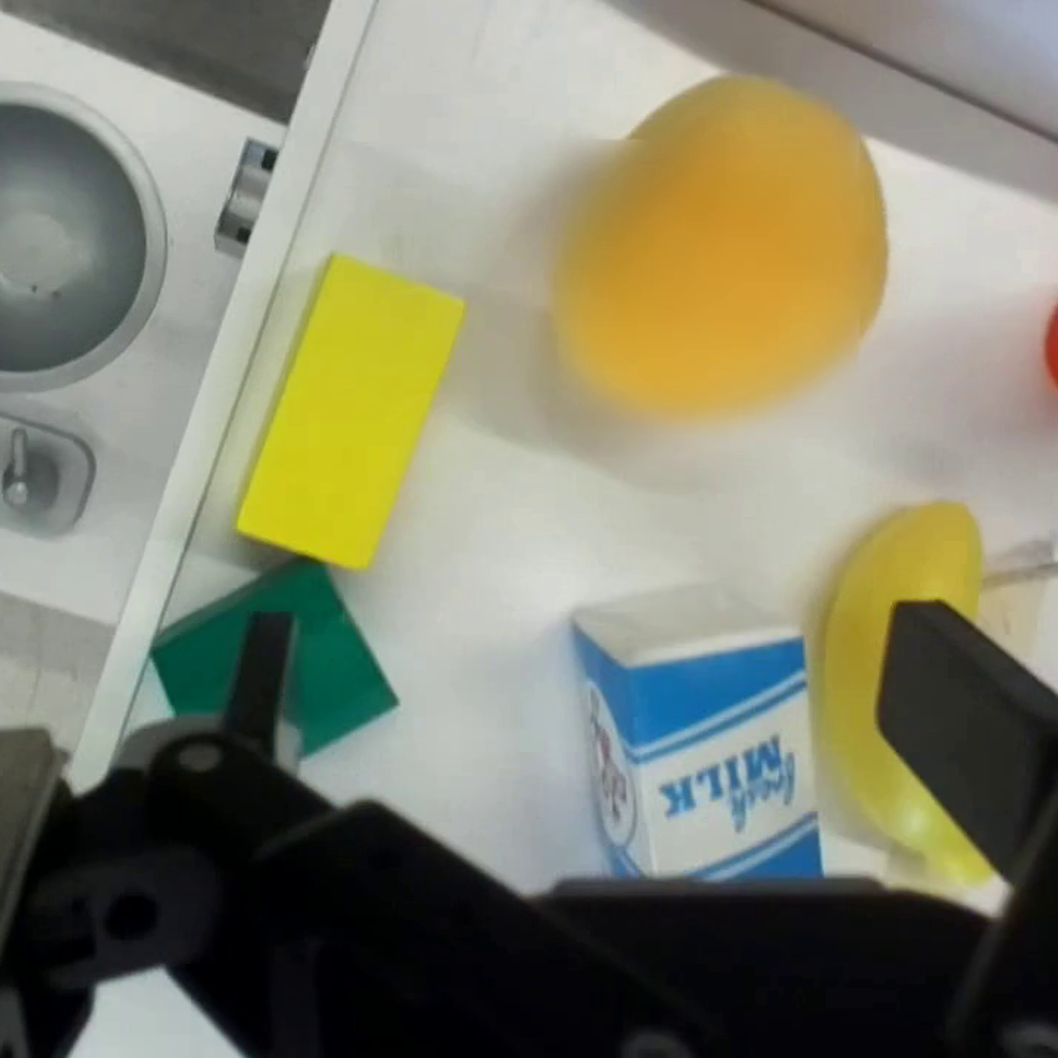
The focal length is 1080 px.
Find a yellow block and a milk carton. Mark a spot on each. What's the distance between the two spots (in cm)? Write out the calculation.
Yellow block: pixel (351, 412), depth ≈ 21.2 cm
Milk carton: pixel (704, 735), depth ≈ 22.5 cm
Gap in the image plane ≈ 9.9 cm
Depth gap = 22.5 − 21.2 = 1.3 cm
Straight-line distance = √(gap in the image plane² + depth gap²) = √(9.9² + 1.3²) = 10.0 cm
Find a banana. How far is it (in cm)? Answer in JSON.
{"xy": [855, 657], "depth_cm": 26.4}
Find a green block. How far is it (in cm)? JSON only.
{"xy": [337, 670], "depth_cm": 22.3}
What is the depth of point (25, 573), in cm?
58.4
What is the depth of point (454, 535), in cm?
25.4
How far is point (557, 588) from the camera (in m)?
0.260
